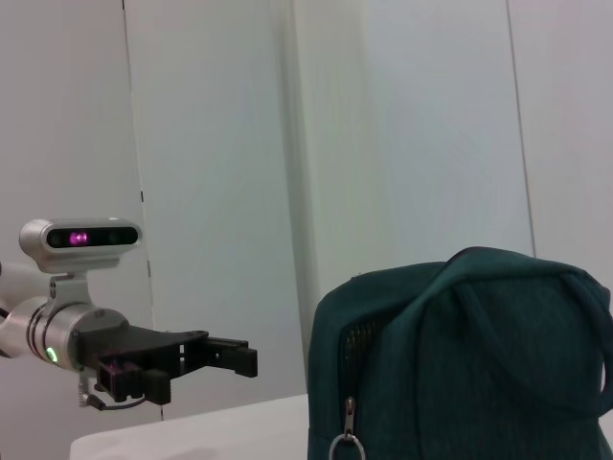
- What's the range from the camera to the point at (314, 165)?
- 1.28 m or so.
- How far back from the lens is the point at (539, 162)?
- Roughly 0.70 m from the viewpoint.
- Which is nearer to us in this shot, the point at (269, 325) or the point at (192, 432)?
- the point at (192, 432)
